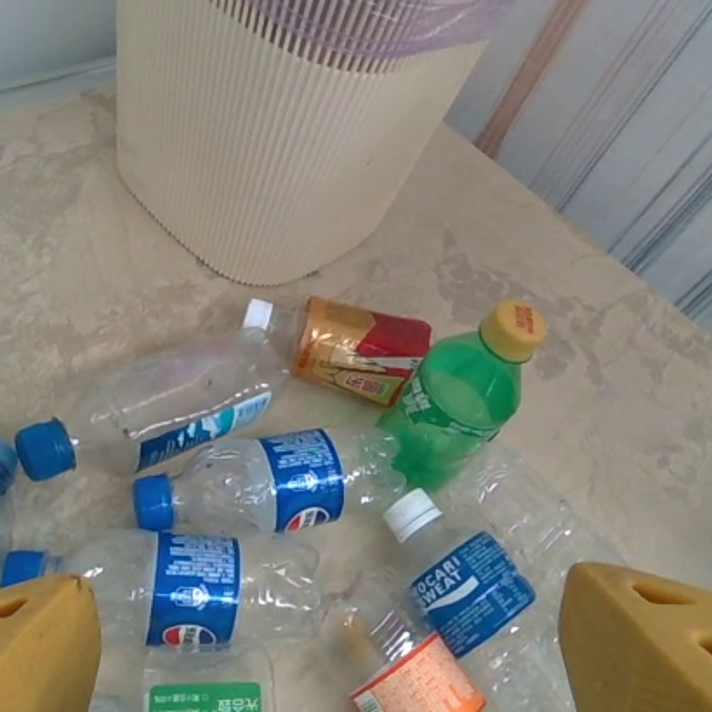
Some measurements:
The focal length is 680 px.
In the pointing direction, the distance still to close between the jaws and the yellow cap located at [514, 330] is 24.8 cm.
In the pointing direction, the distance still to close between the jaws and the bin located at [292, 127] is 35.7 cm.
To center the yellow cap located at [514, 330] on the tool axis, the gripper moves 9.8 cm to the right and 7.2 cm down.
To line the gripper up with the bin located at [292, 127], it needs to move 1.9 cm to the left.
